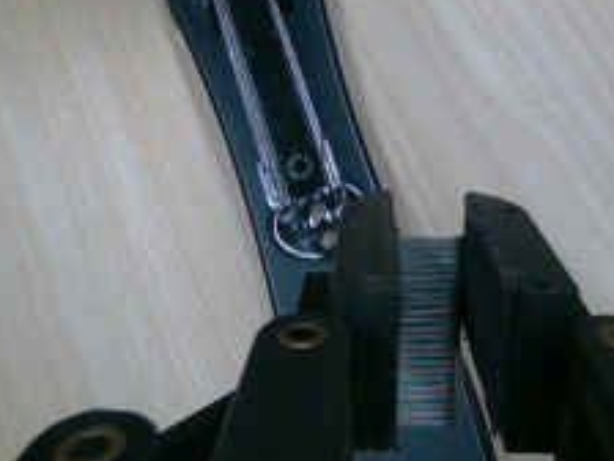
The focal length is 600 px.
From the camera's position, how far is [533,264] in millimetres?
78

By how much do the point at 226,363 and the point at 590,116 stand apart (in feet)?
0.46

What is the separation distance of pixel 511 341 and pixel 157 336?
137 millimetres

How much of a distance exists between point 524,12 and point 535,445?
162 mm

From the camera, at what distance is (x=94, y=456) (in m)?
0.06

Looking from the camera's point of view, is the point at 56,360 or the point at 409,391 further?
the point at 56,360

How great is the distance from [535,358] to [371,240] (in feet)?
0.09

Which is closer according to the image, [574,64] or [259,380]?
[259,380]

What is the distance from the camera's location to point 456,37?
0.20 metres

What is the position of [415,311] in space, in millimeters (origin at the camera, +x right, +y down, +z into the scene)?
(18, 13, 98)

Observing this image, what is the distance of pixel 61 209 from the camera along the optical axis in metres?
0.20

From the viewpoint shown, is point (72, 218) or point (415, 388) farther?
point (72, 218)

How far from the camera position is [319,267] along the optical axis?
0.559 ft

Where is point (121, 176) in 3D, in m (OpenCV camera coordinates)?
(-0.060, -0.018, 0.203)

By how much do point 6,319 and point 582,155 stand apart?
189 mm

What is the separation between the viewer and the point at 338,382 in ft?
0.21

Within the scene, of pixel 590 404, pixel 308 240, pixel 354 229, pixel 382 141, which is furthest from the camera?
pixel 382 141

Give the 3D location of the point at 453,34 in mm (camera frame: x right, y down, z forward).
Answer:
(50, -67, 196)

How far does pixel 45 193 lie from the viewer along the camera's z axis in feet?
0.68

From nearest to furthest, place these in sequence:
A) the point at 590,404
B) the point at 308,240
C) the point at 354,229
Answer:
the point at 590,404, the point at 354,229, the point at 308,240

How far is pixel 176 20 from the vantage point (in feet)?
0.66

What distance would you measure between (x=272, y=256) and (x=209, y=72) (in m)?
0.06

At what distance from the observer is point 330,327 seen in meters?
0.07
